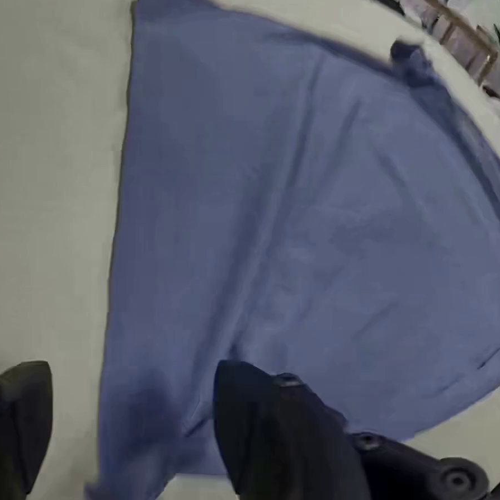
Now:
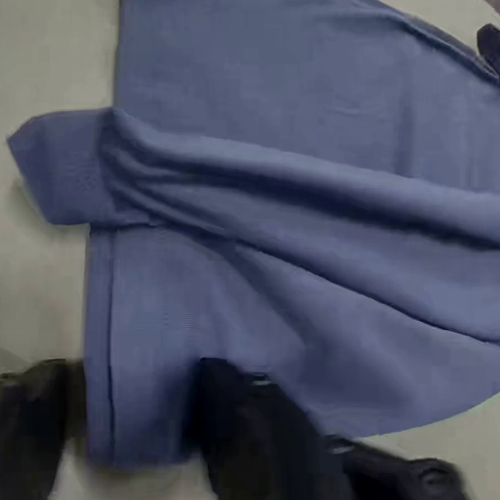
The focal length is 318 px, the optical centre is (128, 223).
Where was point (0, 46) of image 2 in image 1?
[71, 32]
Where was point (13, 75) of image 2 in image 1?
[82, 45]
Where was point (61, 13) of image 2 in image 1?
[103, 22]
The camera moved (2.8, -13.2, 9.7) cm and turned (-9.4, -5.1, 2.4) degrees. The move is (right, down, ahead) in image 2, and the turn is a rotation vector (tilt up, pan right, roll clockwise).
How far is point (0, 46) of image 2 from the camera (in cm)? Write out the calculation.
Match in image 1: (71, 32)
Lens distortion: too large to triangulate
Depth: about 14.7 cm
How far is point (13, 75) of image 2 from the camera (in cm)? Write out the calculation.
Match in image 1: (82, 45)
Lens distortion: too large to triangulate
Depth: about 13.9 cm
